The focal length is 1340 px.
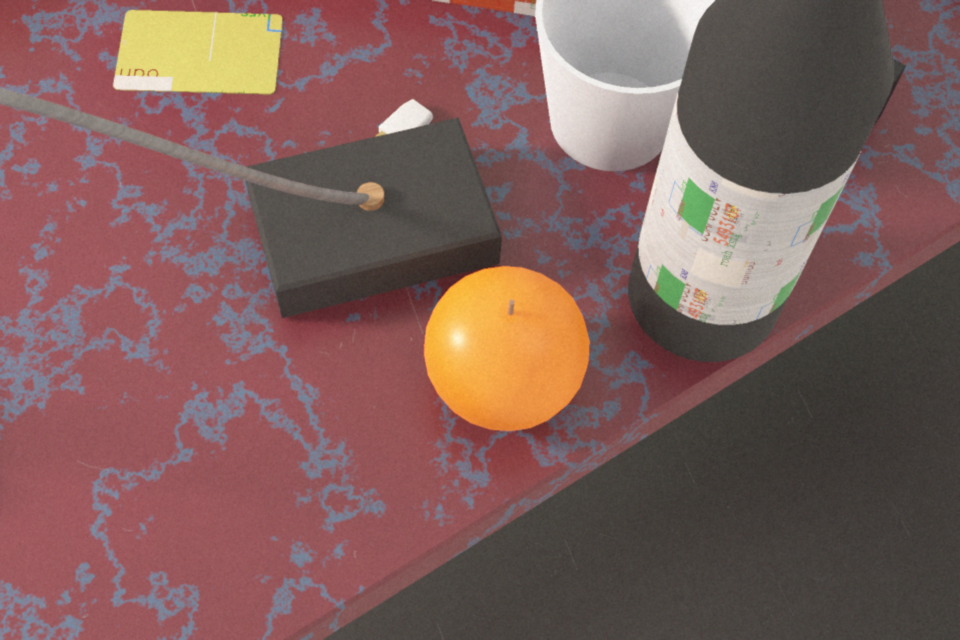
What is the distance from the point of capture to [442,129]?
0.670 m

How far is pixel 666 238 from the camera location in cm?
58.2

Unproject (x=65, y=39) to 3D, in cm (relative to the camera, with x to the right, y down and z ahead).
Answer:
(-22.6, -15.3, 72.7)

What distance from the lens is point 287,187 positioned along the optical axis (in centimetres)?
59.5

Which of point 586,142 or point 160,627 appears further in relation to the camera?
point 586,142

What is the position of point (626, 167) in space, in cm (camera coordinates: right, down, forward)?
(7.6, -7.9, 69.5)

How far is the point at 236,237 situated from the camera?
67.2cm

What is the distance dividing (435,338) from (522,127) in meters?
0.167

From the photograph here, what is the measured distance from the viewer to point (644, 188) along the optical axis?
2.276 ft

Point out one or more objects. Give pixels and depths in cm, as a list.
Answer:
- cup (615, 58): 71.4 cm

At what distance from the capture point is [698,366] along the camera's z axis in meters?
0.647

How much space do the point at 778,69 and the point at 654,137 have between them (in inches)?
7.92

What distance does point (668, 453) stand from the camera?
1.629m

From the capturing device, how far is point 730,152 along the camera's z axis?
1.651 ft

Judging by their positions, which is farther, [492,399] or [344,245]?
[344,245]

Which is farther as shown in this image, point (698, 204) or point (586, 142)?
point (586, 142)

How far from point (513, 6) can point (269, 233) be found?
20.4cm

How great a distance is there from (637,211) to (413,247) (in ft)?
0.410
